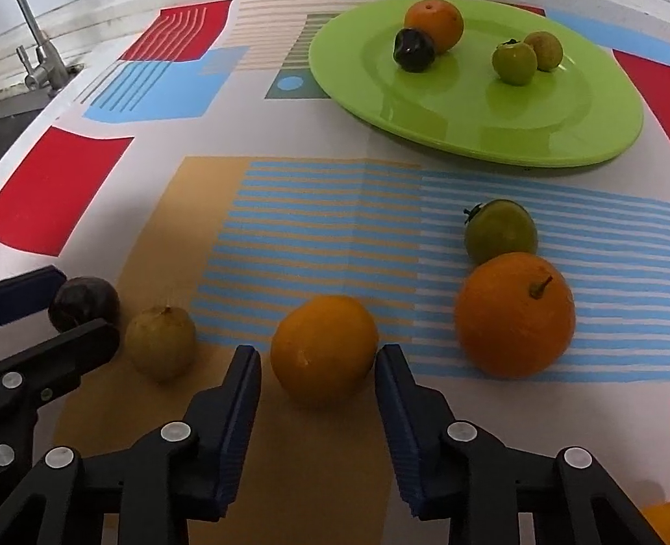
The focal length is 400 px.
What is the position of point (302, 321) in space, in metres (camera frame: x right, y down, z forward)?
(-0.009, 0.015, 0.117)

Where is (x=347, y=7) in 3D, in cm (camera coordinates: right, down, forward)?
(1.3, -22.6, 28.8)

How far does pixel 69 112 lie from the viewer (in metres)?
0.23

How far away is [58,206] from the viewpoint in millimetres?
193

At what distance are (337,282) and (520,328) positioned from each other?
0.238ft

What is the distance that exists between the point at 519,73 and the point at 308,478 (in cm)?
23.6

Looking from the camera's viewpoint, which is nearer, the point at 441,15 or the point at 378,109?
the point at 378,109

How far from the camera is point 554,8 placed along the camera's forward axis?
10.41 inches

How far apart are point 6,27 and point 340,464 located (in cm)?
66.4

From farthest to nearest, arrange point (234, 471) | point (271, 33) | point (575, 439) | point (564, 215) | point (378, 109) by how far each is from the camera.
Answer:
point (271, 33), point (378, 109), point (564, 215), point (575, 439), point (234, 471)

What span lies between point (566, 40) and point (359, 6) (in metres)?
0.17

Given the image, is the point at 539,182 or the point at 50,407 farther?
the point at 539,182

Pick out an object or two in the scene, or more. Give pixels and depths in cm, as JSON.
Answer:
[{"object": "orange", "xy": [325, 348], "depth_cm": 11.2}]

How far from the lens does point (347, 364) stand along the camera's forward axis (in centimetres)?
11.3

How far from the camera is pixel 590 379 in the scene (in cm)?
12.2

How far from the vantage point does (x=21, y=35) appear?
353 millimetres

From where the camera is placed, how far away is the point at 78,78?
307mm

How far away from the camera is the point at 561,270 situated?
0.15 m
